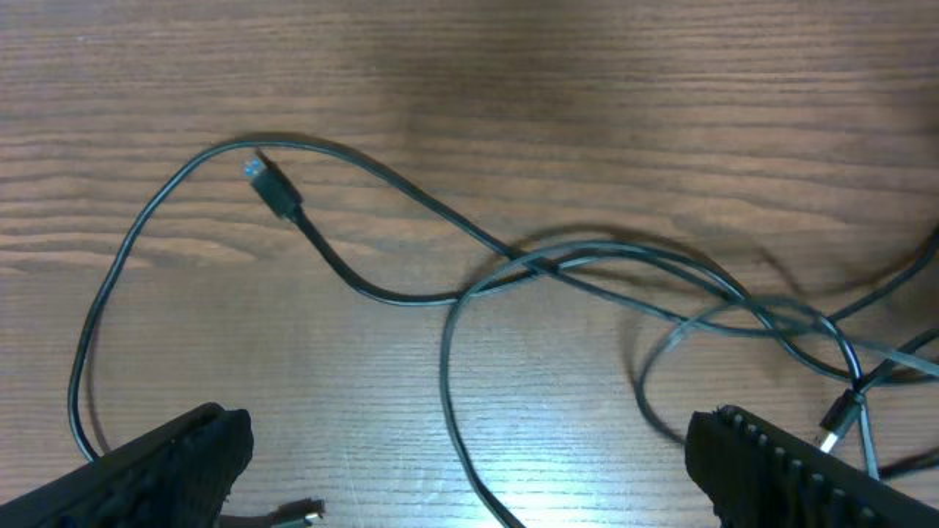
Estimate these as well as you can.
Operator check: the small plug at (842, 415) left or right of TCP?
right
What distance separates the small plug at (842, 415) from the camera?
267 millimetres
